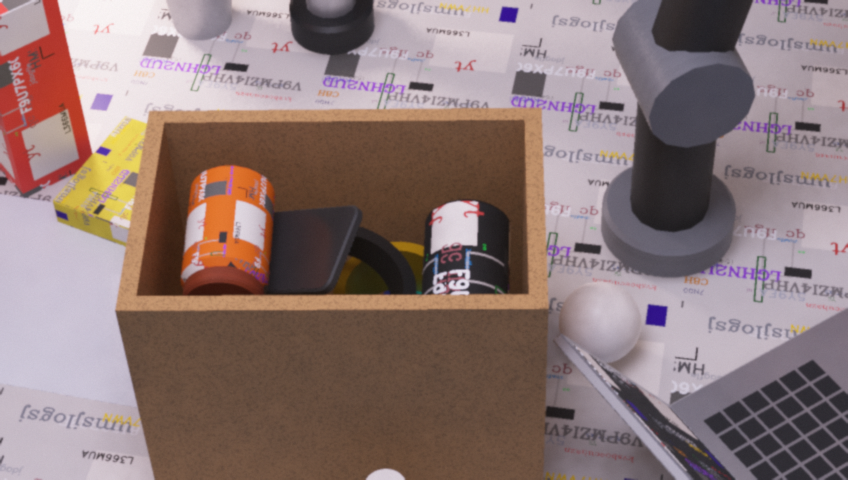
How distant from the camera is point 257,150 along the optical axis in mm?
1445

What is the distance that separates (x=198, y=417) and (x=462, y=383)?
200mm

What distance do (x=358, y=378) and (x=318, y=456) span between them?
0.102 m

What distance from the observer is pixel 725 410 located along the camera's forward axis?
4.869ft

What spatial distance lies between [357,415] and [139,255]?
0.656ft

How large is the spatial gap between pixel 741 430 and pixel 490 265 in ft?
0.824

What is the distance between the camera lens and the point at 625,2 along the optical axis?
1839mm

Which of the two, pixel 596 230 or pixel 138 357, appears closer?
pixel 138 357

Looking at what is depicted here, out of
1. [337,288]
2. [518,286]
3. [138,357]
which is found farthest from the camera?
[518,286]

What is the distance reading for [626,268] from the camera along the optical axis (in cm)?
160.5

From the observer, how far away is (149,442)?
55.64 inches

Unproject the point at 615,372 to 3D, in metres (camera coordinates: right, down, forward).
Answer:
(0.142, 0.098, 1.390)

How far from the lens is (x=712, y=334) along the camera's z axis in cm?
155.3

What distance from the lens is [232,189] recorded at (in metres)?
1.389

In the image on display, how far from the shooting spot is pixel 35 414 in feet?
4.980

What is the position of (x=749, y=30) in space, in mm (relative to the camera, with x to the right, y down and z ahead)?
(313, -202, 1806)

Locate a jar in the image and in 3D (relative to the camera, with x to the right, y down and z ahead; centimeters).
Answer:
(228, 234), at (-14.2, -0.4, 136.3)

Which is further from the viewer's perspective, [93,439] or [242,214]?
[93,439]
